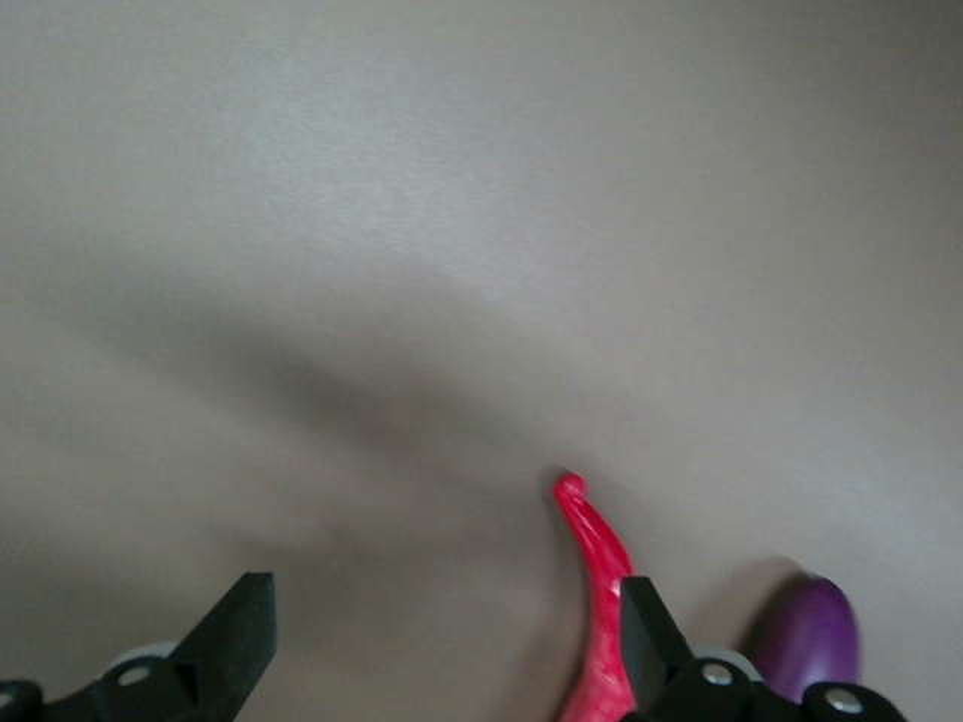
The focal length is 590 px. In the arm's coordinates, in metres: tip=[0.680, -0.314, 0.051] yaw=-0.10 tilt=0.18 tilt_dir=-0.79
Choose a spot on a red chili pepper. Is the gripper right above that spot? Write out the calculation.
Red chili pepper: at (599, 698)
Spot straight below the gripper: (437, 502)
Gap right in the picture ≈ 0.061 m
Gap up in the picture ≈ -0.082 m
Picture right, in the arm's axes = (cos(yaw), sin(yaw)) = (cos(-0.10), sin(-0.10)) = (0.995, -0.100)
Picture up, in the arm's axes = (-sin(yaw), cos(yaw)) = (0.100, 0.995)
Move = gap right × picture right + gap up × picture up = 0.061 × (0.995, -0.100) + (-0.082) × (0.100, 0.995) = (0.052, -0.088) m
Goal = tip + move = (0.680, -0.314) + (0.052, -0.088) = (0.732, -0.402) m
Distance to move = √(0.052² + (-0.088)²) = 0.102 m
Lined up (within 0.02 m)? 0.102 ≥ 0.02, so no
